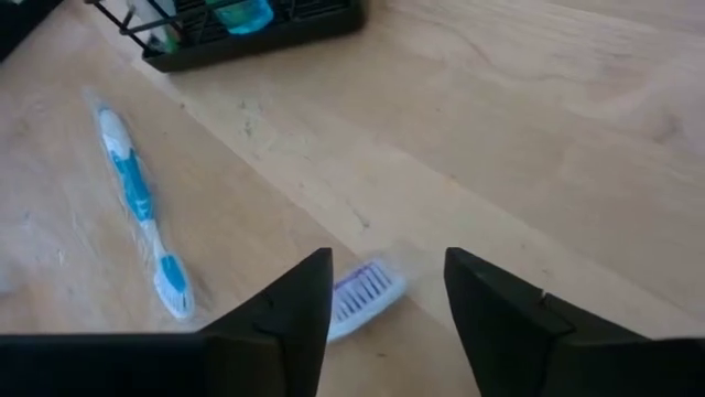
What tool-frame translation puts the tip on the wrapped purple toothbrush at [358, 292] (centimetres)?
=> 0.9cm left / 2.2cm down / 1.6cm forward
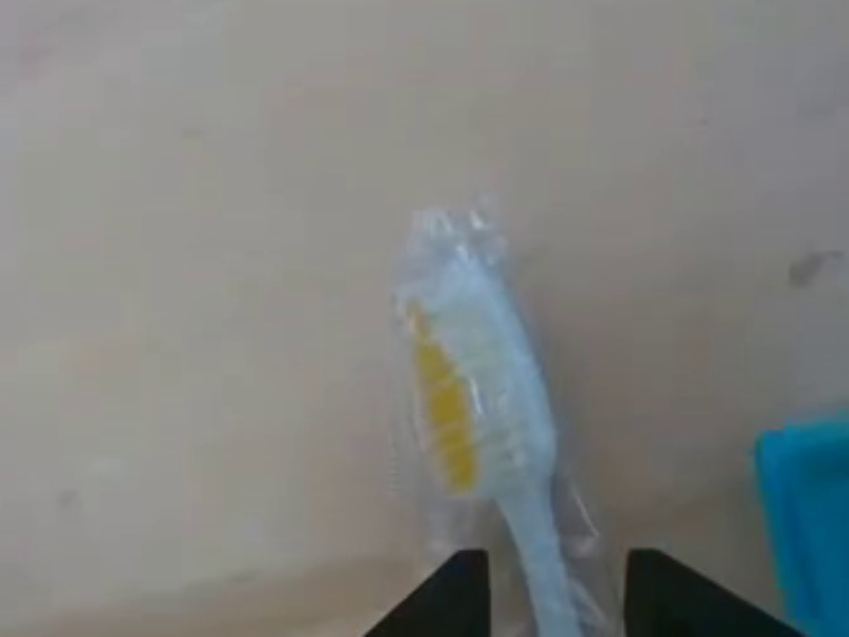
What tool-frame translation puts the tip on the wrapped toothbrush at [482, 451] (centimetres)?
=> 0.9cm left / 1.5cm up / 0.7cm forward
